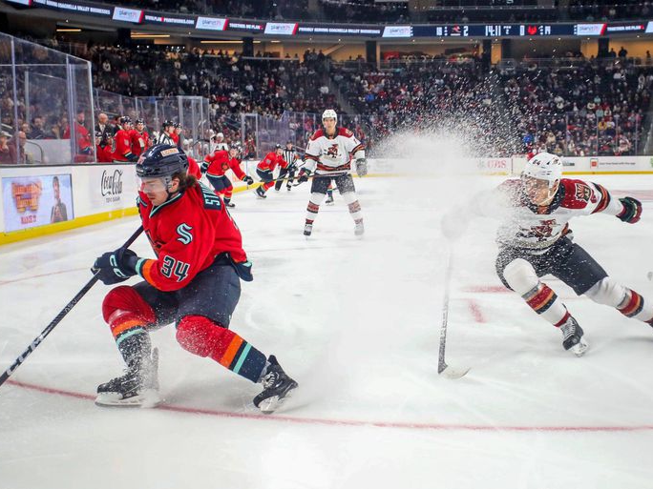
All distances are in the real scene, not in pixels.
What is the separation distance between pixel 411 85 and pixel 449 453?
23.8 metres

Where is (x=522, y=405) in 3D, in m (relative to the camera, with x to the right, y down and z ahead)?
(0.70, 0.57, 2.43)

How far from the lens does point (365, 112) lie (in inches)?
943

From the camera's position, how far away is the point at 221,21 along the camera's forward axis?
23.1 m

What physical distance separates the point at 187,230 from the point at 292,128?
15966mm

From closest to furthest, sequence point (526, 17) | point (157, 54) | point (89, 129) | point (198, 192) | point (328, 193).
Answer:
point (198, 192)
point (89, 129)
point (328, 193)
point (157, 54)
point (526, 17)

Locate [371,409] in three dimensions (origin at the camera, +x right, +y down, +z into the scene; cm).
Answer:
(16, 59, 242)

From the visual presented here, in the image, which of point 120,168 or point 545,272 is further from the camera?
point 120,168

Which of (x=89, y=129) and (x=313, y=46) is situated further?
(x=313, y=46)

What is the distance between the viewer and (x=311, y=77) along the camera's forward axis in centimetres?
2469

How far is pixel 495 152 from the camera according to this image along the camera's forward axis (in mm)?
21210

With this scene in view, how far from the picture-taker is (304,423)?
2285mm

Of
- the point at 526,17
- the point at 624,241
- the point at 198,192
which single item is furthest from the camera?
the point at 526,17

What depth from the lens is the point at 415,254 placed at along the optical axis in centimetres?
590

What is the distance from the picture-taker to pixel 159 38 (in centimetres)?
2554

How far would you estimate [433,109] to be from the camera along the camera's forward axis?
952 inches

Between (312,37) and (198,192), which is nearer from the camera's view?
(198,192)

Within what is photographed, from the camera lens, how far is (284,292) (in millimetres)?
4460

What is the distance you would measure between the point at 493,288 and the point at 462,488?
2.81 meters

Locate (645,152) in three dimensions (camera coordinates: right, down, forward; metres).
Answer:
(8.74, -2.51, 18.72)

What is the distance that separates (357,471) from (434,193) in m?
11.0

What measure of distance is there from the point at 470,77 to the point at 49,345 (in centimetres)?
2377

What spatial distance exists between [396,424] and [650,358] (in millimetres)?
1345
